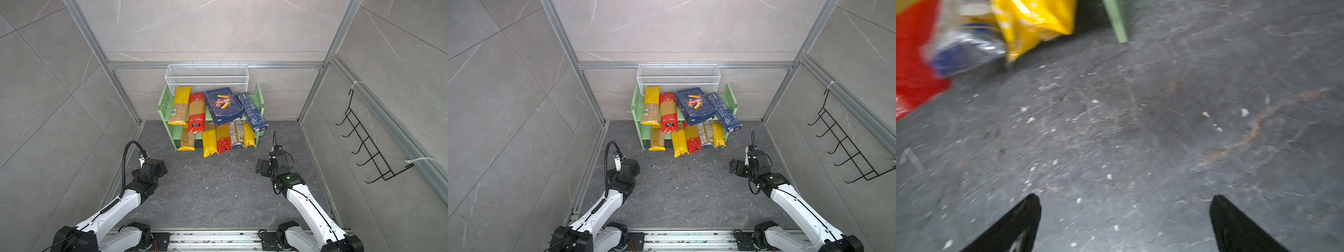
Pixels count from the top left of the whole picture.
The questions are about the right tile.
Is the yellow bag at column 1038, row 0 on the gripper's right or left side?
Left.

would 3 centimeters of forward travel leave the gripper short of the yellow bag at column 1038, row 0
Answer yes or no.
Yes.

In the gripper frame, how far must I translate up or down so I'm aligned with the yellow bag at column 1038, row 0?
Up: 9.2 centimeters.

